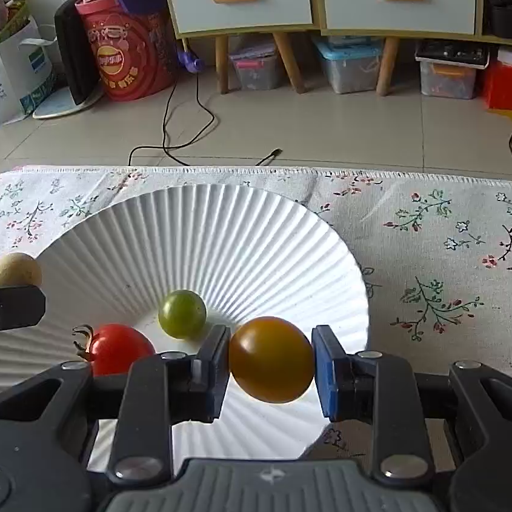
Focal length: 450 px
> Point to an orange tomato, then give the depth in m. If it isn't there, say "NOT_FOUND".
(270,359), 0.13 m
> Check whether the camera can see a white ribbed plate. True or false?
True.
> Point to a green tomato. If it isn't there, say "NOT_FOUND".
(182,312)
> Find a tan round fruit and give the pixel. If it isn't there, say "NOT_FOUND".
(16,271)
